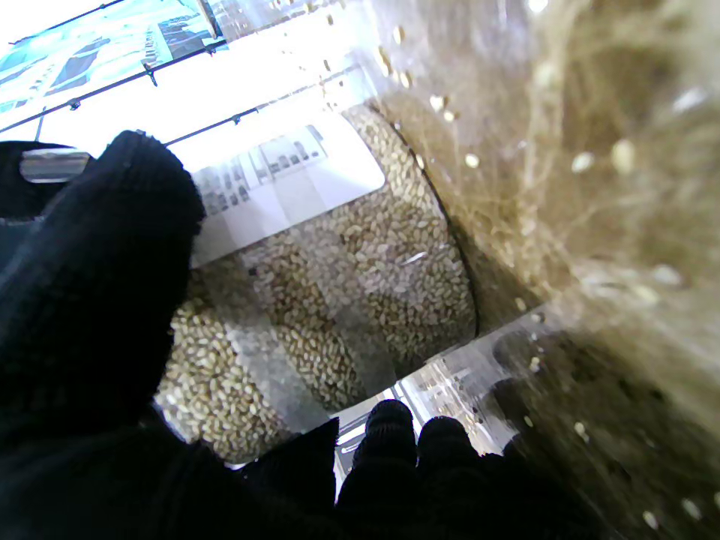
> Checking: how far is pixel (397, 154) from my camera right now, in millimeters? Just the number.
98
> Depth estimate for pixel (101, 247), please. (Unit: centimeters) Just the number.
6.3
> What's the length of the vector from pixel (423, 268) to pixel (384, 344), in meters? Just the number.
0.020
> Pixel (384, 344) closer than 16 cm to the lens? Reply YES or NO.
YES.
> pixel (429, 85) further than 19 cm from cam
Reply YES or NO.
NO.
